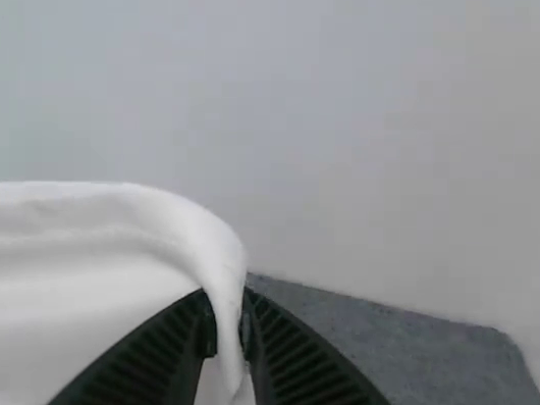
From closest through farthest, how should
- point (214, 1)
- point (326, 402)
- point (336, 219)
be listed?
point (326, 402)
point (214, 1)
point (336, 219)

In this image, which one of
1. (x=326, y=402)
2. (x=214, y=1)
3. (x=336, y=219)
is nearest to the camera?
(x=326, y=402)

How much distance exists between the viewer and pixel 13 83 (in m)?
0.440

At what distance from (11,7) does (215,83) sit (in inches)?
7.60

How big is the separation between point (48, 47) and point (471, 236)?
49.1 centimetres

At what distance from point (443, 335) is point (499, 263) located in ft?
0.364

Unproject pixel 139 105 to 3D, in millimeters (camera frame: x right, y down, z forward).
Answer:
(-130, -96, 456)

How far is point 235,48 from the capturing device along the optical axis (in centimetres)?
43.3

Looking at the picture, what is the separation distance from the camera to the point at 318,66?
1.451ft

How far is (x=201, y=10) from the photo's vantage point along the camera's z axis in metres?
0.418

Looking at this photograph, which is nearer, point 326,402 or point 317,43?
point 326,402

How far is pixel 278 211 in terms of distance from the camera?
531mm

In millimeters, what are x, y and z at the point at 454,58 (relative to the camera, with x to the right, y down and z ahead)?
(171, -133, 440)

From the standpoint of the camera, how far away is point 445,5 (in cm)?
41.7

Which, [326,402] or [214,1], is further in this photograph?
[214,1]

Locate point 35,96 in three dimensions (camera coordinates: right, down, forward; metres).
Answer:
(-0.230, -0.104, 0.446)

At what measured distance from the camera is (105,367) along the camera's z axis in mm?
90

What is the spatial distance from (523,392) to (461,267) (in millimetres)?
148

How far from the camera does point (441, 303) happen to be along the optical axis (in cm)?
59.7

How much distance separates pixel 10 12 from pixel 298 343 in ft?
1.445

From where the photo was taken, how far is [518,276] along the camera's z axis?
585mm

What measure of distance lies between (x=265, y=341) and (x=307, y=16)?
0.375m
